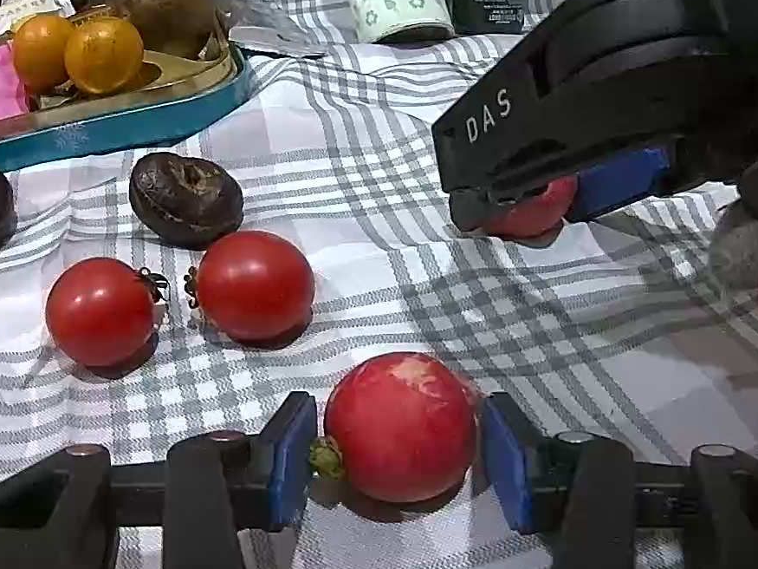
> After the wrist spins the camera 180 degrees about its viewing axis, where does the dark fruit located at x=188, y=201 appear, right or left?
right
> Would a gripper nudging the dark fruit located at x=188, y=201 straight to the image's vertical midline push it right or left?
right
